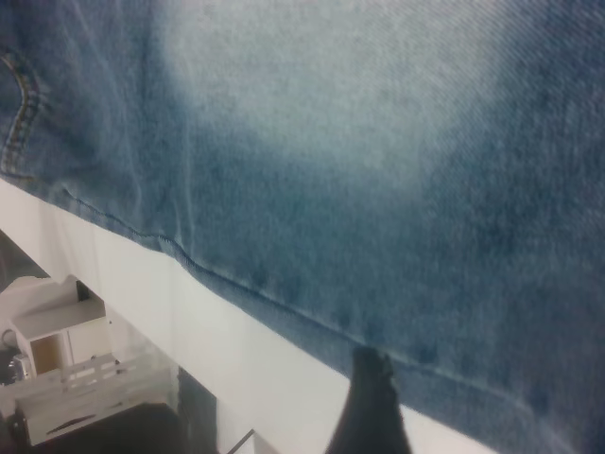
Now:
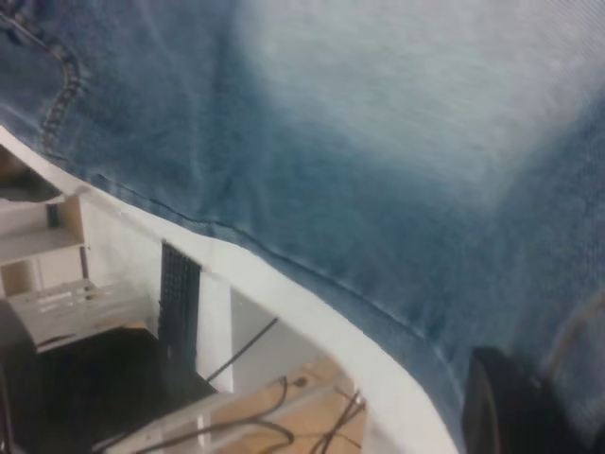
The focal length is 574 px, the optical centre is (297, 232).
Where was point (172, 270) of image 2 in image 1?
hidden
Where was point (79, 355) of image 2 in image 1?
[100, 436]
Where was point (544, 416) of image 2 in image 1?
on the gripper
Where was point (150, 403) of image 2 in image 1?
out of view
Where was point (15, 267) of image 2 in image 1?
[47, 343]
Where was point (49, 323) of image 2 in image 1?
[70, 403]
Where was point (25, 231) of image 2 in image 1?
[56, 305]
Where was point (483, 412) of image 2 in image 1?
on the gripper
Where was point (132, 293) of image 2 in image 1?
[153, 367]
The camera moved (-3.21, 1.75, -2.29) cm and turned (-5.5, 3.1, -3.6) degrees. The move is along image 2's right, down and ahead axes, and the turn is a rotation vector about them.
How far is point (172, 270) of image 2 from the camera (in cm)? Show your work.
Same point in image 1: hidden, so can't triangulate
Estimated depth ≈ 120.5 cm
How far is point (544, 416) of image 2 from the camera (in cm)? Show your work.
Same point in image 1: it moves with the camera, so can't triangulate
Estimated depth ≈ 9.5 cm
